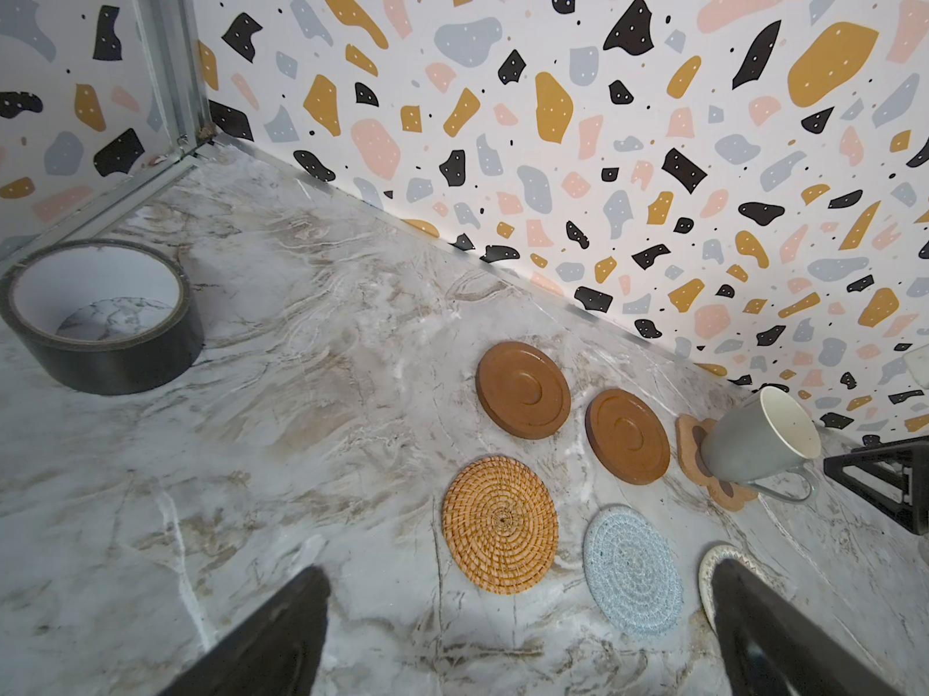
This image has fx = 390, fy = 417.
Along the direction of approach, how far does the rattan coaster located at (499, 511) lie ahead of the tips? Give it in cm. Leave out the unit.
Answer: 19.2
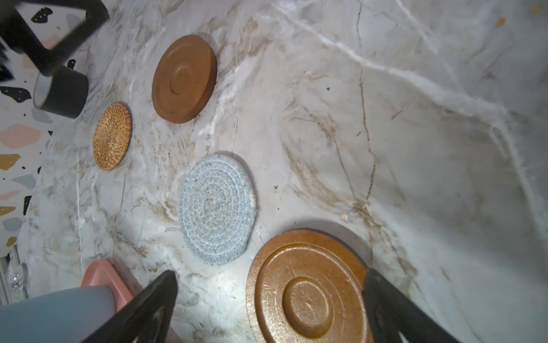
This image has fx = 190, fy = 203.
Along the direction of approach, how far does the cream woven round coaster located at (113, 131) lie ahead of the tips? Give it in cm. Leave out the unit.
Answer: 25.1
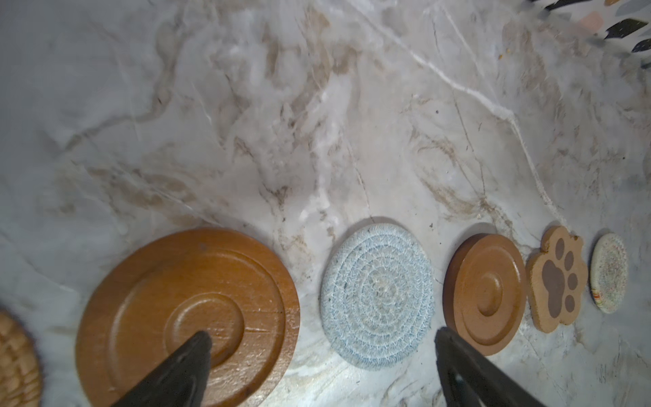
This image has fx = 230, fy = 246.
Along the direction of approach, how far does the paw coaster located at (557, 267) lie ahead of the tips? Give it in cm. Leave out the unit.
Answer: 15.4
